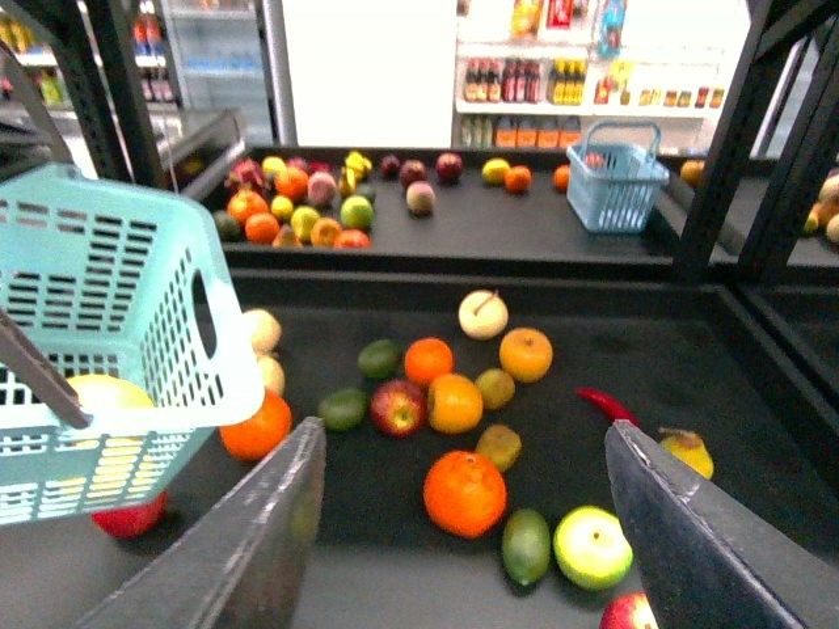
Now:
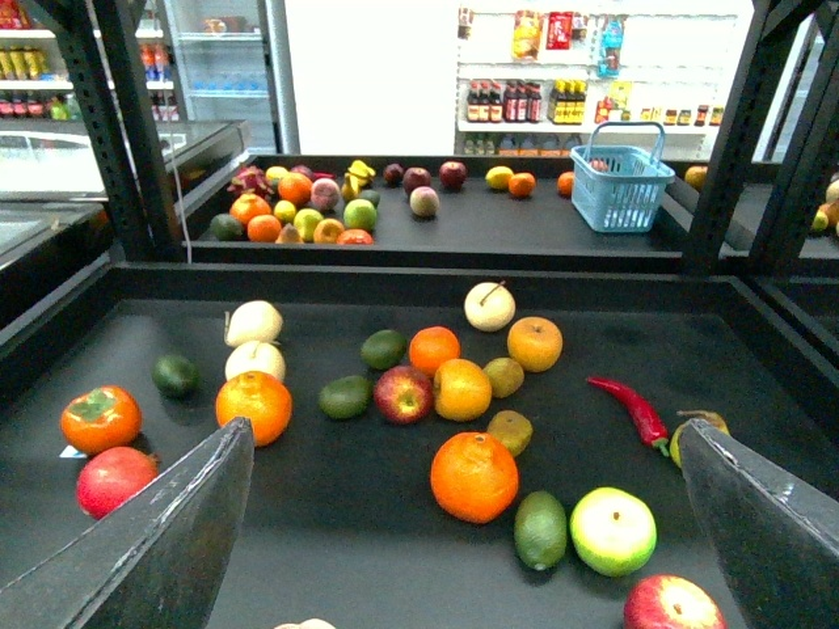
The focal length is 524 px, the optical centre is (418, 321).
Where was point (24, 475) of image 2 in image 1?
hidden
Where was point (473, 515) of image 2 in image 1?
[464, 531]
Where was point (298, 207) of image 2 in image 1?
[295, 204]
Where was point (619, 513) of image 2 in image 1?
[598, 533]
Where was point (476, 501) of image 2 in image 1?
[466, 519]
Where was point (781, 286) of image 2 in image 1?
[767, 296]
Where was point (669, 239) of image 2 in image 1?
[661, 240]
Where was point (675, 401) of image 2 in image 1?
[658, 415]
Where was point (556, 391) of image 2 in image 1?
[545, 402]
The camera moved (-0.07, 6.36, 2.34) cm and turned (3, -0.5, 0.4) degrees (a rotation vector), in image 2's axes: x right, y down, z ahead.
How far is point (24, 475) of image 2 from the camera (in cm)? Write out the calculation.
Same point in image 1: hidden, so can't triangulate
Depth ≈ 64.4 cm
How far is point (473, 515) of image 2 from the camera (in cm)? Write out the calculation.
Same point in image 1: (464, 531)
Lens distortion: small
With the camera's turn undone = (464, 531) rotated by (-3, 0.5, -0.4) degrees = (471, 563)
Shift in y = 563 - 515 = 48 px
Pixels from centre = 563 - 321 = 242 px
Depth = (focal length * move down - pixels from centre * move ahead) / shift = (524 * 6.36 - 242 * 2.34) / 48 = (3332.64 - 566.28) / 48 = 2766.36 / 48 = 57.6 cm
